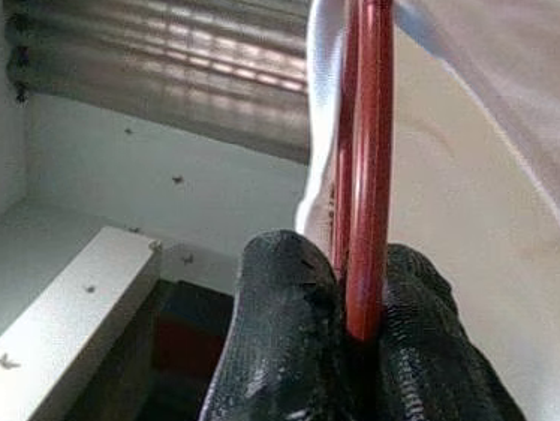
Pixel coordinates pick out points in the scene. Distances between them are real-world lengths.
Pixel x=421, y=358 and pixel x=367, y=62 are 0.035 m apart.
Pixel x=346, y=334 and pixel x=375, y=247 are 0.011 m apart.
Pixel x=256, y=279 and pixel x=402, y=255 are 0.020 m apart.
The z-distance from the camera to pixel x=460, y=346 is 0.064 m.
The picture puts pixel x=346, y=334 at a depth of 0.069 m.
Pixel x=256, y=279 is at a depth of 0.073 m.
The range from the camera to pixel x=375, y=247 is 0.071 m.
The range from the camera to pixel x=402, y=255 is 0.080 m.
